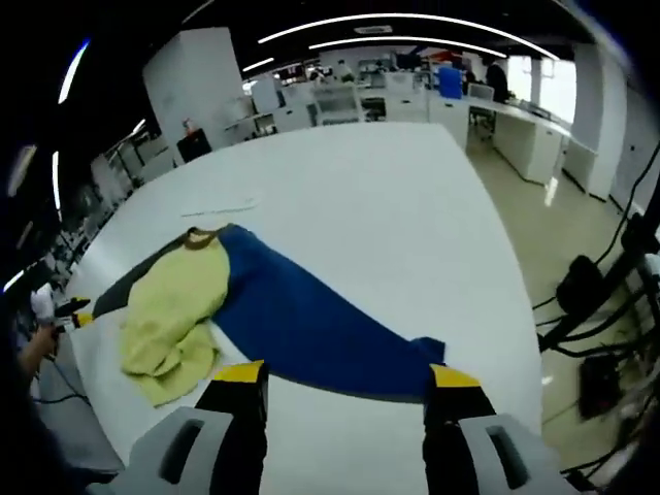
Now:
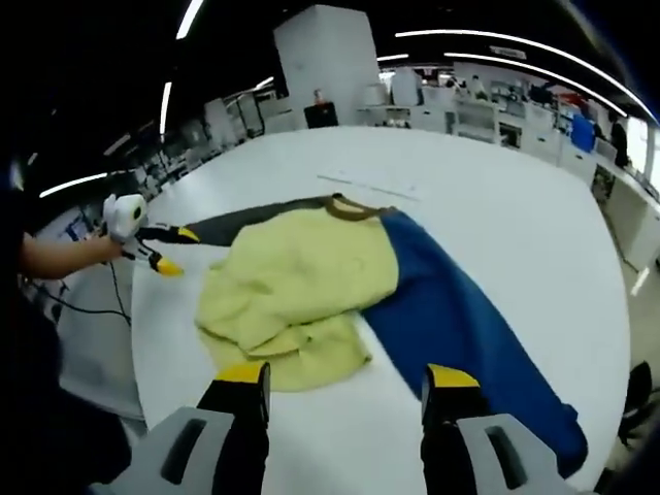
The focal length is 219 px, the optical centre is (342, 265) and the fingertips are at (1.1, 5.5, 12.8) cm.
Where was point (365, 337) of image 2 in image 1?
[216, 336]
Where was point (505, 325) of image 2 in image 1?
[328, 289]
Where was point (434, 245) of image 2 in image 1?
[259, 245]
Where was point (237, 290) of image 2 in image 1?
[138, 335]
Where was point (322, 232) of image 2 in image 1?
[181, 266]
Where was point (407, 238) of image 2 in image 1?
[238, 246]
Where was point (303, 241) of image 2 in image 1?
[170, 280]
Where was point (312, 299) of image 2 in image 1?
[178, 321]
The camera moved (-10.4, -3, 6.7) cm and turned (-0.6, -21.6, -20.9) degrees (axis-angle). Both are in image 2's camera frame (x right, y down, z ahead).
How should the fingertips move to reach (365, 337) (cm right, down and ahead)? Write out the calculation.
In image 1: (216, 336)
Lens distortion: too large to triangulate
Depth by eye: about 20.6 cm
Right of the camera: about 2.3 cm
Down from the camera: about 7.0 cm
Offset = (right, down, depth) - fingertips = (2.3, 7.0, 20.6) - (1.1, 5.5, 12.8) = (1.2, 1.5, 7.8) cm
Between the fingers? no
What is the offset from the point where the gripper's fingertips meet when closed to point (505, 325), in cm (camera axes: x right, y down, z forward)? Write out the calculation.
In image 1: (328, 289)
Lens distortion: too large to triangulate
Depth by eye: about 17.4 cm
Right of the camera: about 16.9 cm
Down from the camera: about 6.2 cm
Offset = (right, down, depth) - fingertips = (16.9, 6.2, 17.4) - (1.1, 5.5, 12.8) = (15.8, 0.7, 4.6) cm
Between the fingers? no
